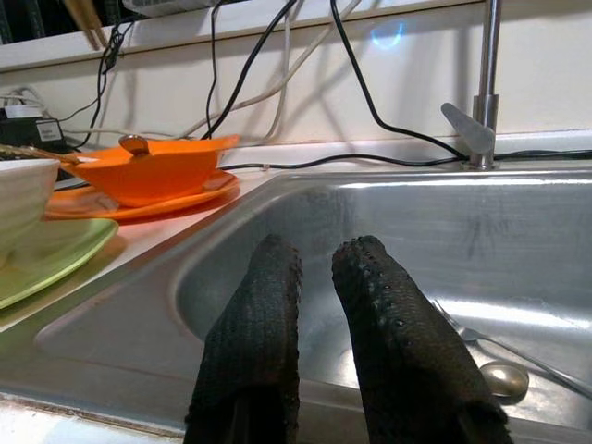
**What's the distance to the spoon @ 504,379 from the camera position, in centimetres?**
Roughly 36 centimetres from the viewpoint.

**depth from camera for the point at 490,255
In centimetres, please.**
It's 43 centimetres away.

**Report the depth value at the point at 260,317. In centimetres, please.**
About 7 centimetres from the camera.

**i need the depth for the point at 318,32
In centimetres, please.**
The point at 318,32 sits about 51 centimetres away.

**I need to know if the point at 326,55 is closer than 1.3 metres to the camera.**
yes

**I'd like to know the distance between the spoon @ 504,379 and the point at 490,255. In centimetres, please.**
Just about 14 centimetres.

